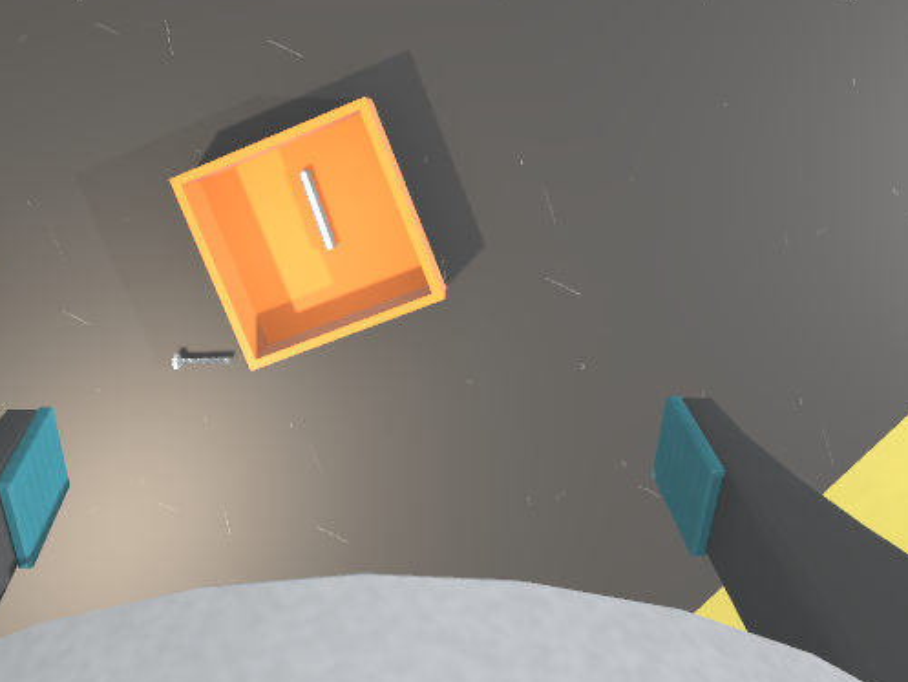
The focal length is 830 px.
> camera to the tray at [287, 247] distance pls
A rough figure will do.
about 15 inches
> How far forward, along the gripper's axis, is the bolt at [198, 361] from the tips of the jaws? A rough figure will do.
about 10 inches
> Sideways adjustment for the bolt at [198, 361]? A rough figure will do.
3 inches to the left
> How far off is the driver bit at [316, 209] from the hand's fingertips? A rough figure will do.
about 11 inches
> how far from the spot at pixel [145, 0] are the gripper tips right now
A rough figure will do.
about 13 inches
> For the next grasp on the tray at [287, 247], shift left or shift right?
left
